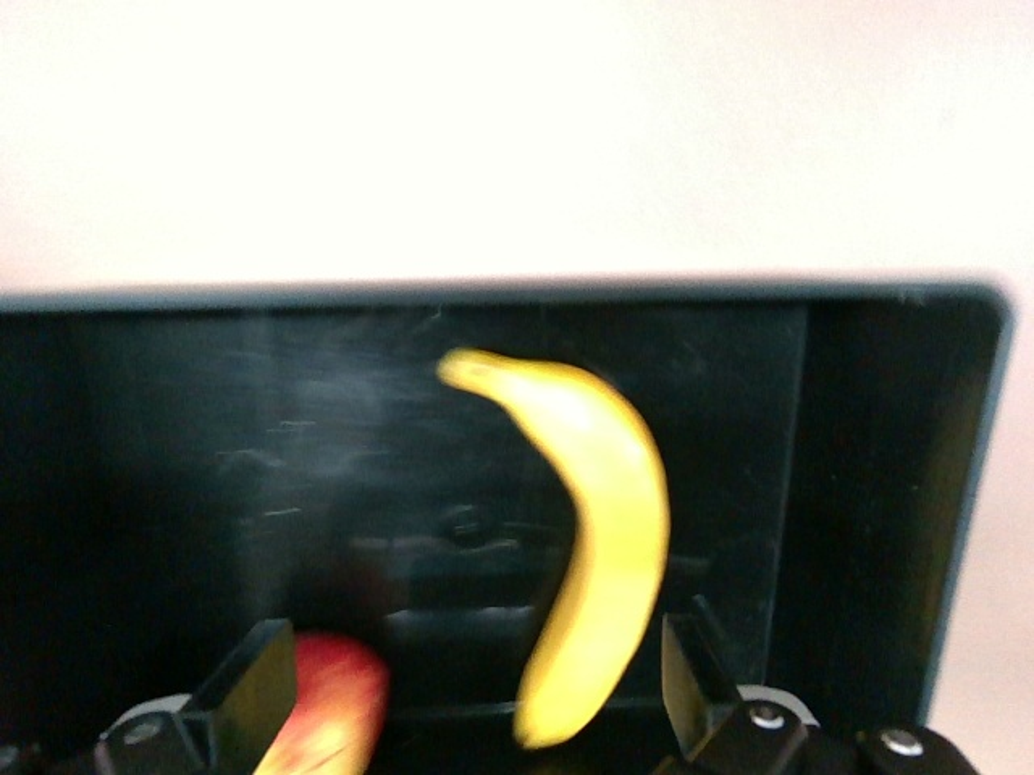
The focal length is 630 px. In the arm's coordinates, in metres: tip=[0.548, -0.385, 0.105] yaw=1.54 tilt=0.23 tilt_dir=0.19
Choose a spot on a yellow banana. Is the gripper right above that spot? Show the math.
Yellow banana: pixel (606, 533)
Going straight down, the gripper lands at: (484, 452)
Offset right in the image ≈ 0.050 m
Offset up in the image ≈ -0.025 m
Image right, in the arm's axes = (cos(yaw), sin(yaw)) = (cos(1.54), sin(1.54)) = (0.031, 1.000)
Image up, in the arm's axes = (-sin(yaw), cos(yaw)) = (-1.000, 0.031)
Move = offset right * image right + offset up * image up = 0.050 * (0.031, 1.000) + (-0.025) * (-1.000, 0.031) = (0.027, 0.049) m
Goal = tip + move = (0.548, -0.385) + (0.027, 0.049) = (0.575, -0.336) m
Distance to move = sqrt(0.027^2 + 0.049^2) = 0.056 m
Lined up (within 0.02 m)? 0.056 >= 0.02, so no
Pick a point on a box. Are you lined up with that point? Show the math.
Box: pixel (873, 485)
Going straight down, the gripper lands at: (484, 452)
Offset right in the image ≈ 0.151 m
Offset up in the image ≈ -0.001 m
Image right, in the arm's axes = (cos(yaw), sin(yaw)) = (cos(1.54), sin(1.54)) = (0.031, 1.000)
Image up, in the arm's axes = (-sin(yaw), cos(yaw)) = (-1.000, 0.031)
Move = offset right * image right + offset up * image up = 0.151 * (0.031, 1.000) + (-0.001) * (-1.000, 0.031) = (0.006, 0.151) m
Goal = tip + move = (0.548, -0.385) + (0.006, 0.151) = (0.554, -0.234) m
Distance to move = sqrt(0.006^2 + 0.151^2) = 0.151 m
Lined up (within 0.02 m)? 0.151 >= 0.02, so no
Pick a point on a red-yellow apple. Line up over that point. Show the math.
Red-yellow apple: pixel (333, 711)
Going straight down, the gripper lands at: (484, 452)
Offset right in the image ≈ -0.066 m
Offset up in the image ≈ -0.093 m
Image right, in the arm's axes = (cos(yaw), sin(yaw)) = (cos(1.54), sin(1.54)) = (0.031, 1.000)
Image up, in the arm's axes = (-sin(yaw), cos(yaw)) = (-1.000, 0.031)
Move = offset right * image right + offset up * image up = -0.066 * (0.031, 1.000) + (-0.093) * (-1.000, 0.031) = (0.091, -0.069) m
Goal = tip + move = (0.548, -0.385) + (0.091, -0.069) = (0.639, -0.454) m
Distance to move = sqrt(0.091^2 + (-0.069)^2) = 0.114 m
Lined up to begin with (within 0.02 m)? 0.114 >= 0.02, so no
